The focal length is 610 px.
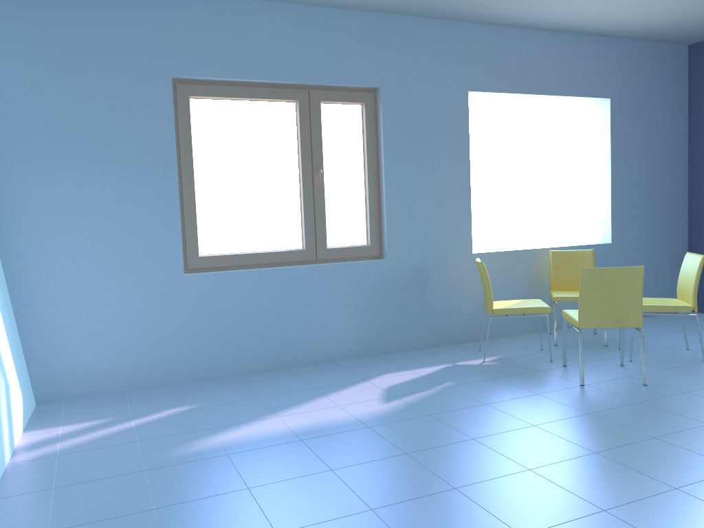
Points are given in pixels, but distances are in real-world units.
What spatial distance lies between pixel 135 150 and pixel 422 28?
7.46 feet

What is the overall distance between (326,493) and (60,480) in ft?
3.76

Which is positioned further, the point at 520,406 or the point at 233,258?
the point at 233,258

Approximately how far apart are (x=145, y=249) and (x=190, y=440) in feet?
4.59

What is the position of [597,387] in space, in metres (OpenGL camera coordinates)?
(1.43, -0.72, -3.54)

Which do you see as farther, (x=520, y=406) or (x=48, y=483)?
(x=520, y=406)

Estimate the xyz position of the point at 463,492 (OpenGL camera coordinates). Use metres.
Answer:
(0.42, -0.86, -2.29)

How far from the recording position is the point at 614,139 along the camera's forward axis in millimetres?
5373

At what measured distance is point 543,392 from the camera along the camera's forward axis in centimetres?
349

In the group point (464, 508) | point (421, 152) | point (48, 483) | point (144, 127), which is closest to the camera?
point (464, 508)

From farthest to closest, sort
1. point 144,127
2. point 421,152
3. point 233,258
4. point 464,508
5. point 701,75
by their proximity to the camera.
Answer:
point 701,75 > point 421,152 > point 233,258 > point 144,127 > point 464,508

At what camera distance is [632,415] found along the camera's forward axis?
120 inches

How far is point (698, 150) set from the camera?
5647 millimetres

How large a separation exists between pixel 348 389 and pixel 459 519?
1668 mm

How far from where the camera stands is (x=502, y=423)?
3010mm

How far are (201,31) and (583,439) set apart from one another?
3.25 m

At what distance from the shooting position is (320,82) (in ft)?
13.9

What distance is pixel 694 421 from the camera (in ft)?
9.61

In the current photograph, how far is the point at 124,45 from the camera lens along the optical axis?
147 inches

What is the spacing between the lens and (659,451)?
2.59 meters

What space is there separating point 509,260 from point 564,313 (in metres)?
1.12

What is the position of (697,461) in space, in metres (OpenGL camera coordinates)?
(1.40, -0.80, -2.47)

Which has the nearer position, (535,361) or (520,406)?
(520,406)
